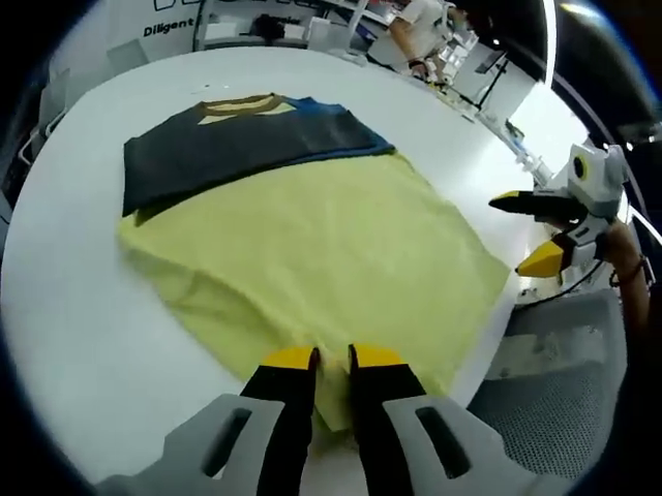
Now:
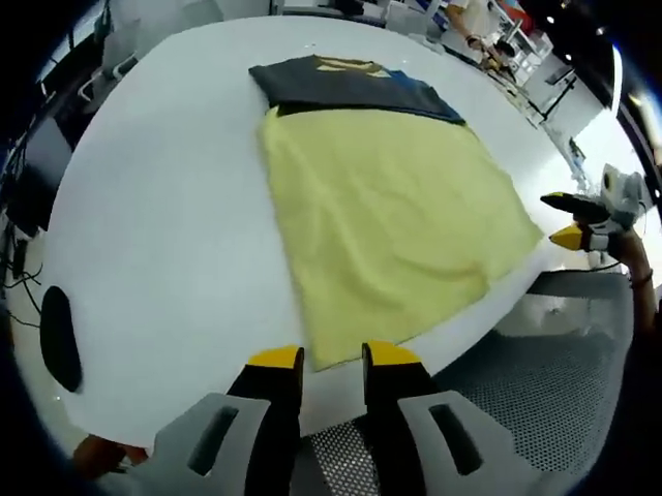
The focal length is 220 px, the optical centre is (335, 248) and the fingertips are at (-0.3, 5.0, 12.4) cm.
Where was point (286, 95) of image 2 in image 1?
[145, 191]
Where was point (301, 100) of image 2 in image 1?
[164, 194]
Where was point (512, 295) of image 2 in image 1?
[488, 355]
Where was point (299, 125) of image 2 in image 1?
[171, 223]
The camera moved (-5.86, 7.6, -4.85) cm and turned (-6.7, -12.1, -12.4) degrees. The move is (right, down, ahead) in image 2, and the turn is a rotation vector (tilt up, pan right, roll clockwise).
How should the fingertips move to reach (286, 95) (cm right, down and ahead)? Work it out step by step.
Same point in image 1: (145, 191)
Lens distortion: too large to triangulate
Depth by eye ≈ 20.2 cm
Right of the camera ≈ -5.7 cm
Down from the camera ≈ -17.5 cm
From the fingertips = (right, down, depth) - fingertips = (-5.7, -17.5, 20.2) - (-0.3, 5.0, 12.4) = (-5.4, -22.5, 7.8) cm
Between the fingers? no
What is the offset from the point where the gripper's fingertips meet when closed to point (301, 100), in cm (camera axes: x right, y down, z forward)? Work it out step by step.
Same point in image 1: (164, 194)
Lens distortion: too large to triangulate
Depth by eye ≈ 20.3 cm
Right of the camera ≈ -3.8 cm
Down from the camera ≈ -16.6 cm
From the fingertips = (right, down, depth) - fingertips = (-3.8, -16.6, 20.3) - (-0.3, 5.0, 12.4) = (-3.5, -21.6, 7.9) cm
Between the fingers? no
